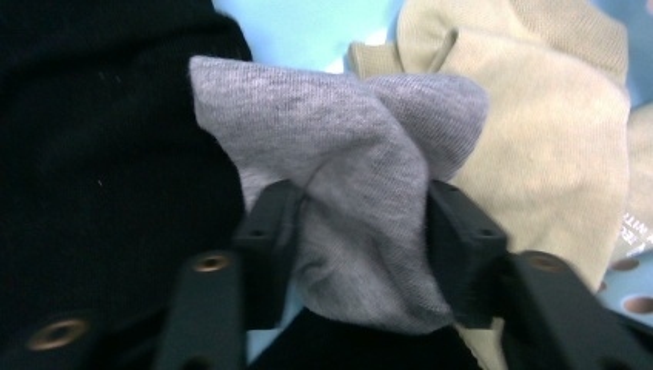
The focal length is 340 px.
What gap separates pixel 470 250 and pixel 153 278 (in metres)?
0.094

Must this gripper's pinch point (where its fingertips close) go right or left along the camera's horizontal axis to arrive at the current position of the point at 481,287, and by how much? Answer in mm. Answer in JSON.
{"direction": "right", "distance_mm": 23}

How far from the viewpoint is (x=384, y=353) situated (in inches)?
3.69

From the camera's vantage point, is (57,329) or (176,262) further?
(176,262)

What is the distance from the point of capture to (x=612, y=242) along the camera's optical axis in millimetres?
102

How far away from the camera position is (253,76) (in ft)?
0.243

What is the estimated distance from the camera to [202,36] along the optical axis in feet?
0.318

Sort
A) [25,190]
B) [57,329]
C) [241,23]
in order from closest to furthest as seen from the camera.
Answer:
[57,329] < [25,190] < [241,23]

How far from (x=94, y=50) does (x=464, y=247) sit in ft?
0.350

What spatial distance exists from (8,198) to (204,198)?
5.2 cm

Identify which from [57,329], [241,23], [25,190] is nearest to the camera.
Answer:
[57,329]

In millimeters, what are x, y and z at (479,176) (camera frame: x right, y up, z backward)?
(55, 3, -119)

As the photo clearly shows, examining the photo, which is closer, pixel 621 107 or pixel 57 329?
pixel 57 329

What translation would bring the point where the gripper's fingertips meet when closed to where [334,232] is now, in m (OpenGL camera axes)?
(-0.007, -0.005, 0.025)

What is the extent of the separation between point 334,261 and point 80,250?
0.252 ft

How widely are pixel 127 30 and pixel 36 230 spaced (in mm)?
63

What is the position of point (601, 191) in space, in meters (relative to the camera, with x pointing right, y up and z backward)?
(0.089, -0.002, -0.108)

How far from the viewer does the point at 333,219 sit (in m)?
0.088

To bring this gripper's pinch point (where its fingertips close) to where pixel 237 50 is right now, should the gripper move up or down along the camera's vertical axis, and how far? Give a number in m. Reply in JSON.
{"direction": "up", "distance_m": 0.049}

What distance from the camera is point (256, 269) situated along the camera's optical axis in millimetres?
69

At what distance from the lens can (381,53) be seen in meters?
0.119

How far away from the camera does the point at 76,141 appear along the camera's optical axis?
95 millimetres

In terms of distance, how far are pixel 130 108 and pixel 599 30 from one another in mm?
170

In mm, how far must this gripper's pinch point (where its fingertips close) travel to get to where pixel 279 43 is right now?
63

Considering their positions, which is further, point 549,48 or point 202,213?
point 549,48

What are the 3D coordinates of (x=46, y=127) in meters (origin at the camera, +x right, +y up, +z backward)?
(-0.079, 0.016, -0.094)

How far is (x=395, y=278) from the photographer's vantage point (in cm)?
8.4
